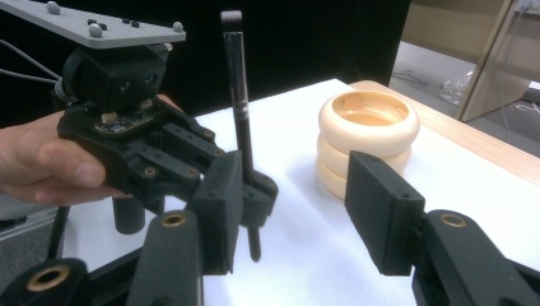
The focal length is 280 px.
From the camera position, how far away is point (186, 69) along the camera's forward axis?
0.828 metres

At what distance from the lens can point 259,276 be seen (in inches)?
9.95

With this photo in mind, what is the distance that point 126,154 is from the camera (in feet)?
0.496

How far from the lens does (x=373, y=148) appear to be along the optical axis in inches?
10.37

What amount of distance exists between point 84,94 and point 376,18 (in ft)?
3.961

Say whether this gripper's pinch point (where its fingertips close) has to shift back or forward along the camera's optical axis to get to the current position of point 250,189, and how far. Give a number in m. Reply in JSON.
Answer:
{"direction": "forward", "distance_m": 0.044}

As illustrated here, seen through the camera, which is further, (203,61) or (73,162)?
(203,61)

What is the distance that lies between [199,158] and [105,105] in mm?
64

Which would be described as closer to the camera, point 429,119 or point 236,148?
point 236,148

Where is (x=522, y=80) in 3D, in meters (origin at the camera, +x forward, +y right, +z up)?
(1.670, 1.537, 0.436)

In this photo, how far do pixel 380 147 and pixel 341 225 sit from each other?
92 millimetres

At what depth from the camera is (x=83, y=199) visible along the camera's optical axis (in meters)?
0.200

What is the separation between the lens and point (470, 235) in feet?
0.199

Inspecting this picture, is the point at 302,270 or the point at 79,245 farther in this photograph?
the point at 79,245

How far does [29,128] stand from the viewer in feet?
0.565

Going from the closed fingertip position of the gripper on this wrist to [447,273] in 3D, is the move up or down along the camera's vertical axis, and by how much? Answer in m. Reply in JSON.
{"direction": "down", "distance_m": 0.017}

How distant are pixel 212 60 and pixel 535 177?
31.06 inches

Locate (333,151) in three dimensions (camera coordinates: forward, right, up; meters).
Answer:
(0.293, 0.067, 0.002)

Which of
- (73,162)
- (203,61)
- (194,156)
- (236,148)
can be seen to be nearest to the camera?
(73,162)

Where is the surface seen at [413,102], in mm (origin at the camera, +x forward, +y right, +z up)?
(547, 285, 99)

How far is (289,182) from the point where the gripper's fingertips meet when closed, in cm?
23.5

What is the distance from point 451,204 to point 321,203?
5.71 inches

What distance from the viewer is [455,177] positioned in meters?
0.341

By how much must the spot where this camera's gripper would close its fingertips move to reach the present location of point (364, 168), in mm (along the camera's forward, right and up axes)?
(-24, 21, 1)

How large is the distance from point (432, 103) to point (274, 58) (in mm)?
1288

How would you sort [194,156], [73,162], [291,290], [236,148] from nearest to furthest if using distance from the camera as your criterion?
[73,162]
[194,156]
[291,290]
[236,148]

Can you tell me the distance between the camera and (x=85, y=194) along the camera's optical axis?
198 millimetres
